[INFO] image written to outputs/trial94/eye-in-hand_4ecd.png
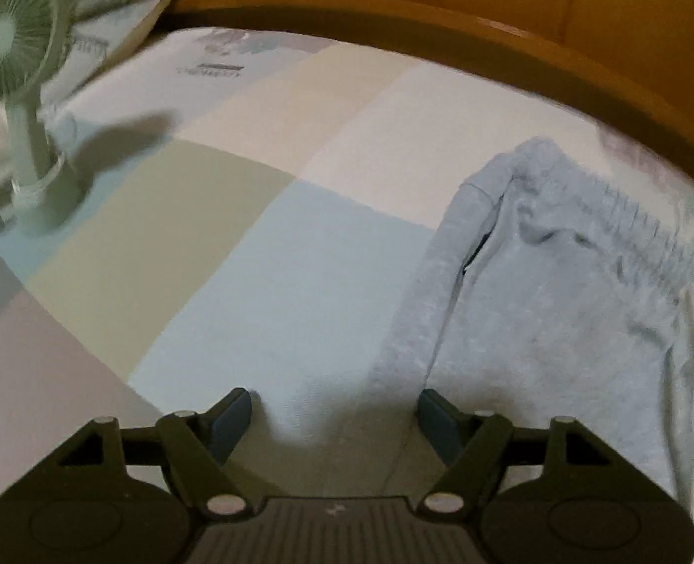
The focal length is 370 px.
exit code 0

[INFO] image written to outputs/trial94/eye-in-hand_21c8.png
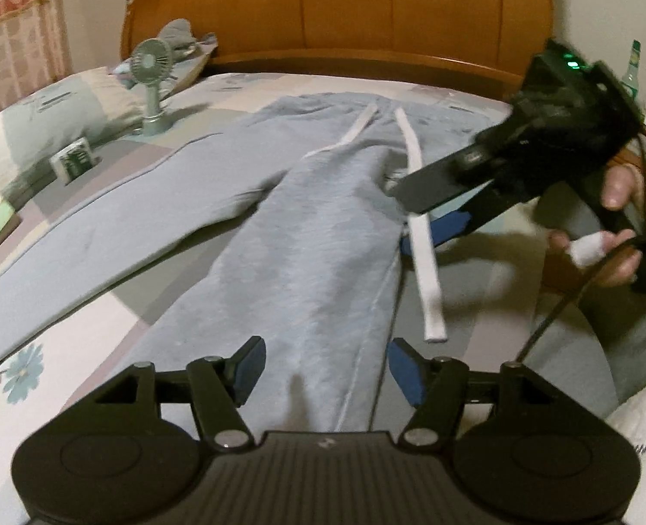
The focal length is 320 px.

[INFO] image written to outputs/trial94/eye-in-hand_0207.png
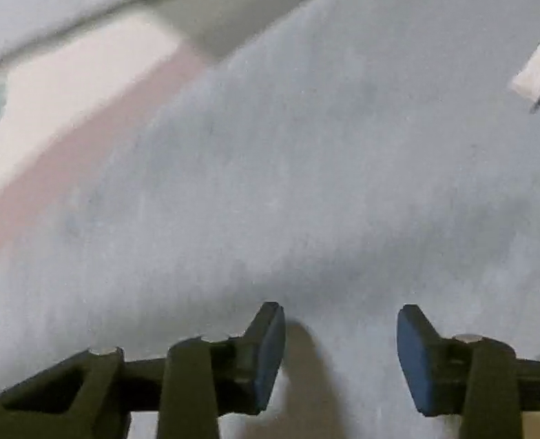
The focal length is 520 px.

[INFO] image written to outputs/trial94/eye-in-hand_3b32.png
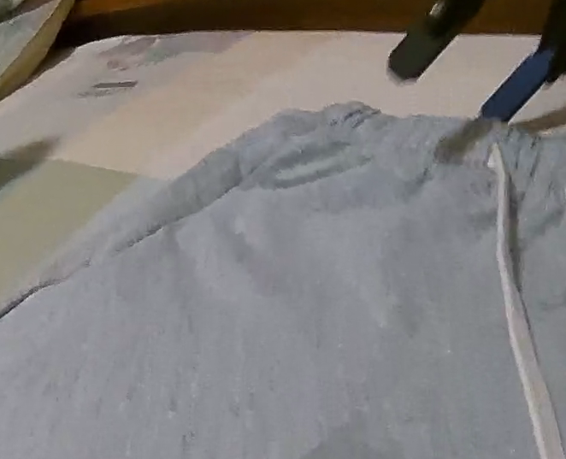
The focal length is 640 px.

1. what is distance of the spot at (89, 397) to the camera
10.8 inches.
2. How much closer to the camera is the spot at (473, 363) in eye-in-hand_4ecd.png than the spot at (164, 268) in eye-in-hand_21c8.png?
4.8 inches.
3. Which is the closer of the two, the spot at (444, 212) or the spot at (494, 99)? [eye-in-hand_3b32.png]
The spot at (444, 212).
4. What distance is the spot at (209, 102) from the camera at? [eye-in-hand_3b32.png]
21.5 inches.
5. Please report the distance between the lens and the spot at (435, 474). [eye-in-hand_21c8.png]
1.8 inches.
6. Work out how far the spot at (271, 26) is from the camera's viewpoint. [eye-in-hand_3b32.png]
28.1 inches.
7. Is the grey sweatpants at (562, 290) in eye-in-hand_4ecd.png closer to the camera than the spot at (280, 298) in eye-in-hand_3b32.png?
Yep.
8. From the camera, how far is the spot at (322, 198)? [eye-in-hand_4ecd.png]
8.5 inches.
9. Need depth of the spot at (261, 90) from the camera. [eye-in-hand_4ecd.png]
12.1 inches.
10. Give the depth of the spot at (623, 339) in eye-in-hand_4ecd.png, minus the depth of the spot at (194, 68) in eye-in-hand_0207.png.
-4.3 inches.
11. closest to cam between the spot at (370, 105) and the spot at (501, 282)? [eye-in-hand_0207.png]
The spot at (501, 282).
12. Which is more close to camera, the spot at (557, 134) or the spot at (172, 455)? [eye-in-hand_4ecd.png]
The spot at (172, 455).
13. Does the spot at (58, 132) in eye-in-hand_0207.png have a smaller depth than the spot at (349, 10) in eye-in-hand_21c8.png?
Yep.
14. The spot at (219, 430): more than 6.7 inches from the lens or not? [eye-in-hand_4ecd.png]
Nope.
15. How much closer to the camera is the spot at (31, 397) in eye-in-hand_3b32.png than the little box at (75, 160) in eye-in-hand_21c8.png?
6.5 inches.
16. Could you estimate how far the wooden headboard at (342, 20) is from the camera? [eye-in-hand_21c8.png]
25.2 inches.
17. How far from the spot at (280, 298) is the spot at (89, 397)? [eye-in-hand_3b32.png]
3.9 inches.
